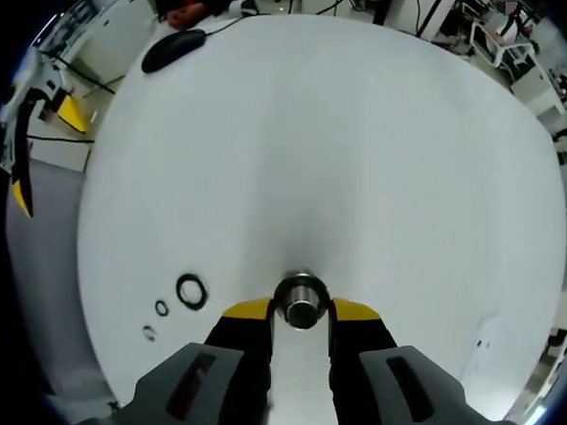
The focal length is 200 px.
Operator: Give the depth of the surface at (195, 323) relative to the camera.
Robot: The surface at (195, 323) is at a depth of 0.159 m.
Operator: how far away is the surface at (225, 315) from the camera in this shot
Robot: The surface at (225, 315) appears at a camera distance of 0.083 m.
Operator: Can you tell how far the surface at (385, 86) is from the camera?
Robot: The surface at (385, 86) appears at a camera distance of 0.178 m.
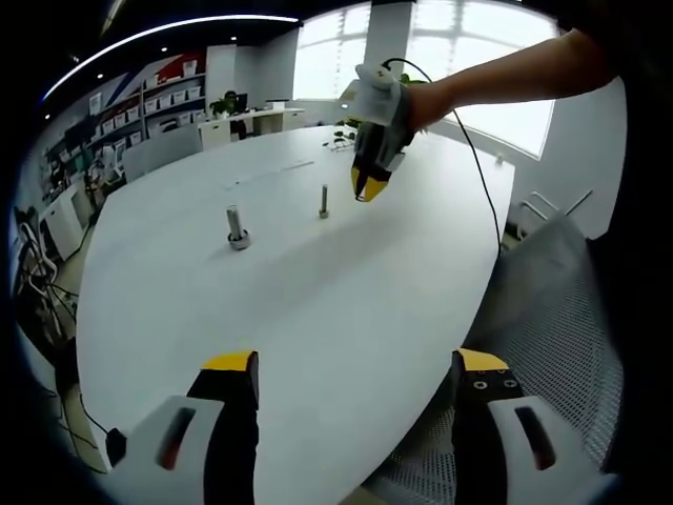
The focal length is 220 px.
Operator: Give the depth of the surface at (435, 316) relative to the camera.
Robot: The surface at (435, 316) is at a depth of 0.253 m.
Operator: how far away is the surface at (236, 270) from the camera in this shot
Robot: The surface at (236, 270) appears at a camera distance of 0.278 m.
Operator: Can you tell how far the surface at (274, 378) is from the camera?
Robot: The surface at (274, 378) appears at a camera distance of 0.180 m.
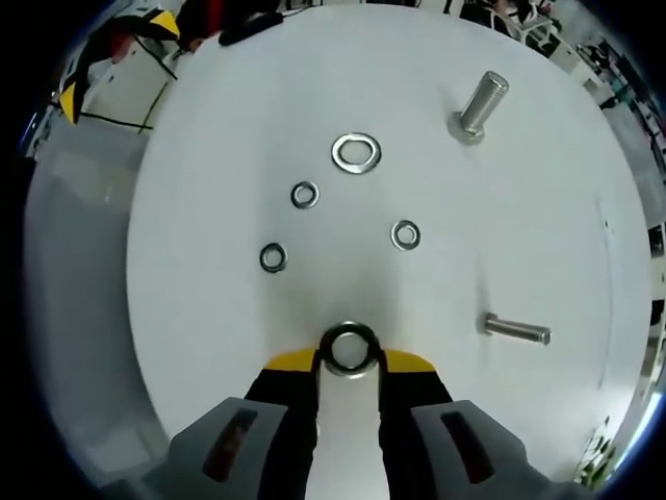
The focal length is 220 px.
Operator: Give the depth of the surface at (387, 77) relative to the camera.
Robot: The surface at (387, 77) is at a depth of 0.157 m.
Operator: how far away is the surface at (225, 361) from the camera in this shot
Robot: The surface at (225, 361) appears at a camera distance of 0.127 m.
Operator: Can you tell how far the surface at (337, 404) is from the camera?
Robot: The surface at (337, 404) appears at a camera distance of 0.121 m.
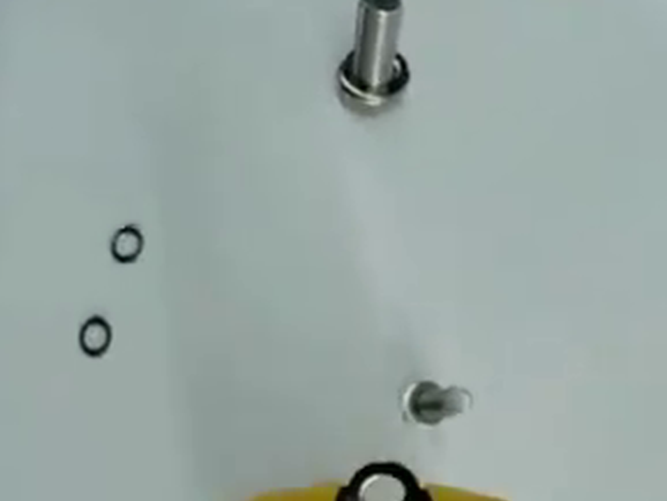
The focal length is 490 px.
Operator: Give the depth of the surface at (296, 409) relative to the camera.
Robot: The surface at (296, 409) is at a depth of 0.199 m.
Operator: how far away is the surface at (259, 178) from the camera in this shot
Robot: The surface at (259, 178) appears at a camera distance of 0.233 m.
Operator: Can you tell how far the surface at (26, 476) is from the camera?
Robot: The surface at (26, 476) appears at a camera distance of 0.185 m.
